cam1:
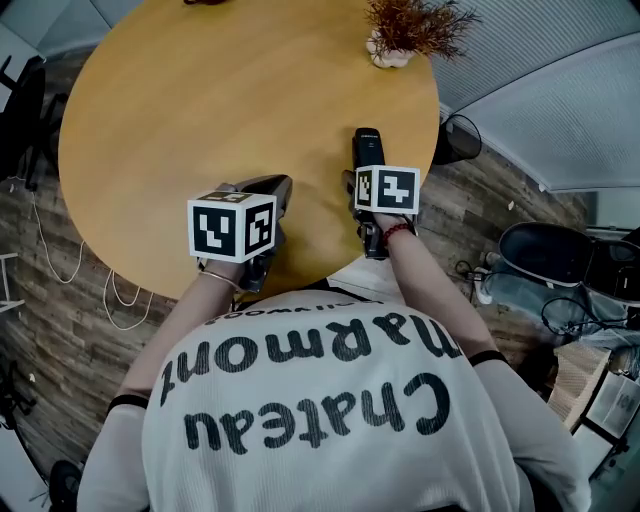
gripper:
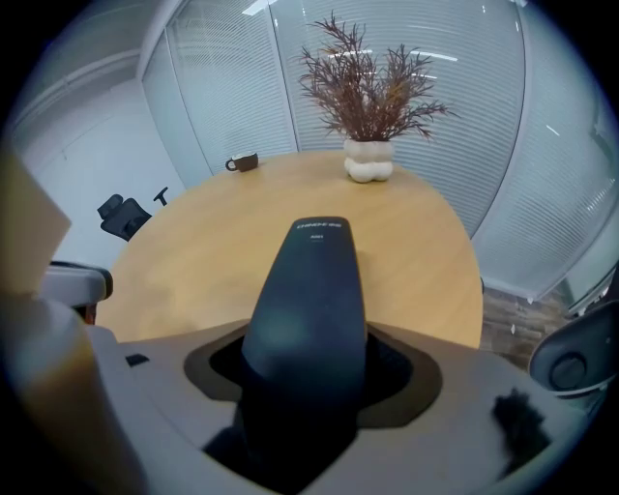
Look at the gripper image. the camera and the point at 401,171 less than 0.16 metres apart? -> No.
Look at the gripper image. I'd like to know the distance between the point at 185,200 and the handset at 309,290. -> About 0.613 metres.
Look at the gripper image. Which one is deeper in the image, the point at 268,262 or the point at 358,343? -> The point at 268,262.
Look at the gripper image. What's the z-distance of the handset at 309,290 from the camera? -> About 0.095 metres.
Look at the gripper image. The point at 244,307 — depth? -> About 0.126 metres.
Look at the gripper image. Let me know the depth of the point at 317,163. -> About 0.419 metres.
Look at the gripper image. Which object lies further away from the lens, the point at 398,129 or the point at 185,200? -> The point at 185,200.
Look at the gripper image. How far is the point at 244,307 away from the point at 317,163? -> About 0.439 metres.
